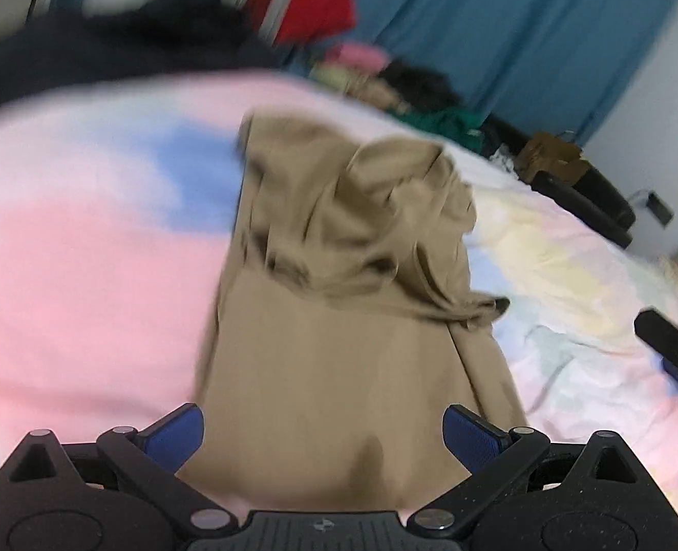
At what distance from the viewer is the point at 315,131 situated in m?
0.345

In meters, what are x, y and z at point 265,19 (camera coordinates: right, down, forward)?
(-0.201, -0.752, 0.909)

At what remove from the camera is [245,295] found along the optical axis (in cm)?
24.4

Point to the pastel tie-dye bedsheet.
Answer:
[54, 287]

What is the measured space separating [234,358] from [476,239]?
36.6 centimetres

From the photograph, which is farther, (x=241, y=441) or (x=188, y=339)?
(x=188, y=339)

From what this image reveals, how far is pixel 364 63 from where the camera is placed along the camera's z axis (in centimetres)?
128.3

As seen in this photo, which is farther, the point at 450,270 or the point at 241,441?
the point at 450,270

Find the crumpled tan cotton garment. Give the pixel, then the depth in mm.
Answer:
[351,287], 284 mm

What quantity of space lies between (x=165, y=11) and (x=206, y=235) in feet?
1.130

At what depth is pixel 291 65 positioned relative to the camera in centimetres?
128.2

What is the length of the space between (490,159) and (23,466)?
5.067 feet

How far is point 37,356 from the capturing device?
15.3 cm

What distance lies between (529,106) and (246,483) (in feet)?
6.681

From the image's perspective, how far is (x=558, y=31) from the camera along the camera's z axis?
4.326 feet

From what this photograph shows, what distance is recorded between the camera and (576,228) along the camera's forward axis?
74.3 centimetres

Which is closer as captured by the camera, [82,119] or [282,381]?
[282,381]

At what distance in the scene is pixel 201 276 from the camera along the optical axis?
9.59 inches

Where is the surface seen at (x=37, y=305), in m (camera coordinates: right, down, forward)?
(-0.177, 0.012, 0.172)
